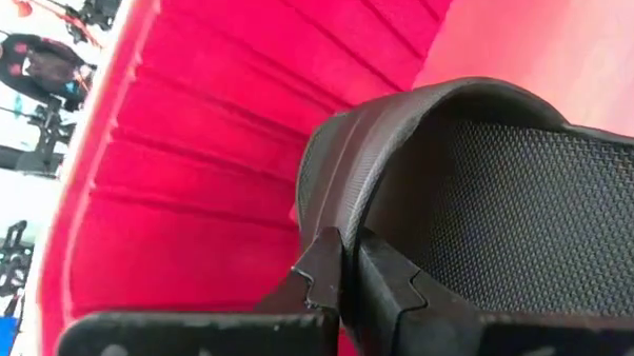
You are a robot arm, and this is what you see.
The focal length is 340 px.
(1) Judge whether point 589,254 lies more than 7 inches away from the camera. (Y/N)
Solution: N
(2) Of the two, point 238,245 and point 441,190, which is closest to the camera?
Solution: point 441,190
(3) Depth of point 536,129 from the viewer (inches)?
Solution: 4.7 inches
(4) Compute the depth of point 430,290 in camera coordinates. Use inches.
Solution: 2.5 inches
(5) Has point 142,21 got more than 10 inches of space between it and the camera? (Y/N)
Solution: N
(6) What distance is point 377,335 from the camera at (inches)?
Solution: 2.9 inches
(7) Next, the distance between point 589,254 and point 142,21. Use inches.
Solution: 8.0 inches
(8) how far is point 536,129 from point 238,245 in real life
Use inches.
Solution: 6.9 inches
